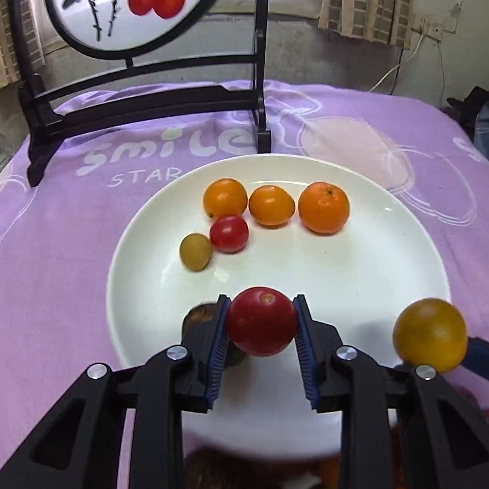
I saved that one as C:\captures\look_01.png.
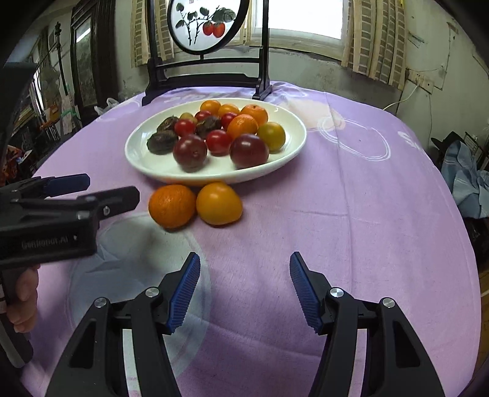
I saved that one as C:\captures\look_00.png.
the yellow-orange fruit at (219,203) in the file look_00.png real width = 3.9 centimetres
